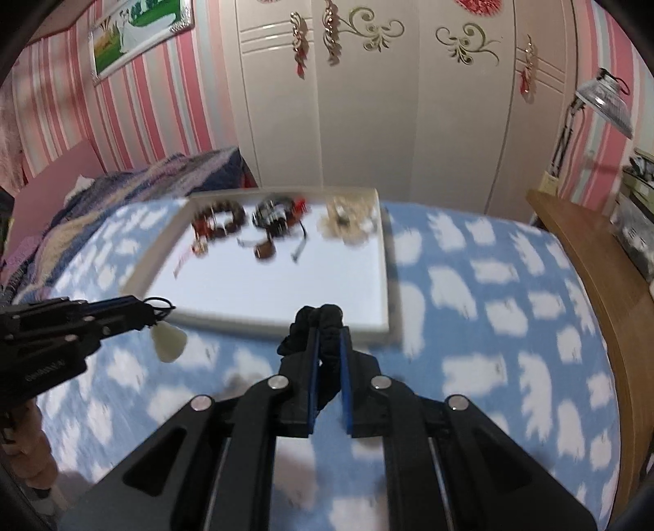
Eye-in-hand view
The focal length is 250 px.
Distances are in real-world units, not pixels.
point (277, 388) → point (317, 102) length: 105.2 centimetres
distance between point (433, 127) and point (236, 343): 102.6 centimetres
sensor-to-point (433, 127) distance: 83.9 centimetres
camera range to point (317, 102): 85.3 centimetres
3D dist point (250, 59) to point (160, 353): 110.1 centimetres
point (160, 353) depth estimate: 14.7 centimetres
